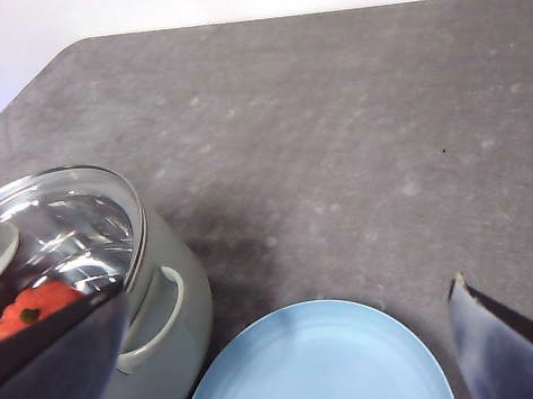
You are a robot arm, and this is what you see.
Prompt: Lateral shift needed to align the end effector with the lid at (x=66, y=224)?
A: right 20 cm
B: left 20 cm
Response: B: left 20 cm

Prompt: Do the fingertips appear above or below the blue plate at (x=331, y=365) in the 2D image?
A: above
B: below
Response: A: above

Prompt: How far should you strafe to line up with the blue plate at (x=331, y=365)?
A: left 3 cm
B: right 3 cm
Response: B: right 3 cm

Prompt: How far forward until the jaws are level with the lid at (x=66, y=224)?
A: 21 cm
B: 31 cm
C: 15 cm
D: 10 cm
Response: B: 31 cm

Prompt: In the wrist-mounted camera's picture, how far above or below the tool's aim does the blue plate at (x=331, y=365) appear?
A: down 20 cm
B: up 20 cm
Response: A: down 20 cm

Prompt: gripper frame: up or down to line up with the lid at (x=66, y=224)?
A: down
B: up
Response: A: down

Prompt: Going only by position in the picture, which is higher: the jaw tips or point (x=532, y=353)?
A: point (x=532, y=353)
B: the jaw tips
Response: B: the jaw tips

